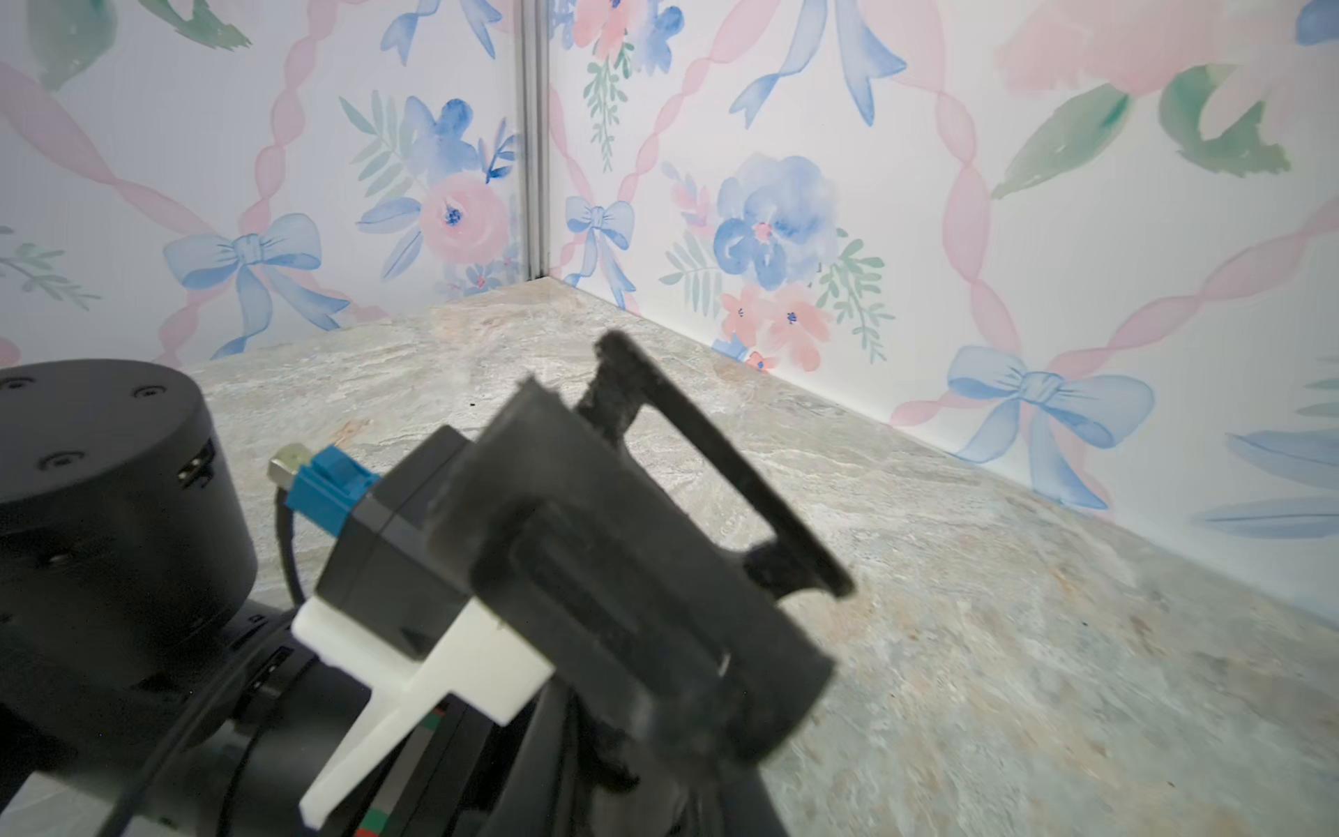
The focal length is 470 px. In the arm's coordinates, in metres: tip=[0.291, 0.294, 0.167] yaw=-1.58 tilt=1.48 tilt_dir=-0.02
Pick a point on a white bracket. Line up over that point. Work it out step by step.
White bracket: pixel (434, 681)
Going straight down, the gripper lands: below the picture
Error right in the picture: about -0.040 m
Error up in the picture: about -0.003 m
Picture right, in the arm's axes = (cos(yaw), sin(yaw)) = (cos(-1.58), sin(-1.58)) = (-0.009, -1.000)
Picture up, in the arm's axes = (-sin(yaw), cos(yaw)) = (1.000, -0.009)
Move = error right * picture right + error up * picture up = -0.040 * (-0.009, -1.000) + (-0.003) * (1.000, -0.009) = (-0.003, 0.040) m
Target = tip + move = (0.291, 0.294) + (-0.003, 0.040) = (0.288, 0.334) m
Distance to move = sqrt((-0.003)^2 + 0.040^2) = 0.040 m
Lined up to begin with (within 0.02 m)? 0.040 >= 0.02, so no
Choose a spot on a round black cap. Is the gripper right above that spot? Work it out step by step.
Round black cap: pixel (95, 405)
Going straight down, the gripper lands: below the picture
Error right in the picture: about -0.131 m
Error up in the picture: about 0.039 m
Picture right, in the arm's axes = (cos(yaw), sin(yaw)) = (cos(-1.58), sin(-1.58)) = (-0.009, -1.000)
Picture up, in the arm's axes = (-sin(yaw), cos(yaw)) = (1.000, -0.009)
Move = error right * picture right + error up * picture up = -0.131 * (-0.009, -1.000) + 0.039 * (1.000, -0.009) = (0.040, 0.131) m
Target = tip + move = (0.291, 0.294) + (0.040, 0.131) = (0.331, 0.425) m
Distance to move = sqrt(0.040^2 + 0.131^2) = 0.137 m
Lined up (within 0.02 m)? 0.137 >= 0.02, so no
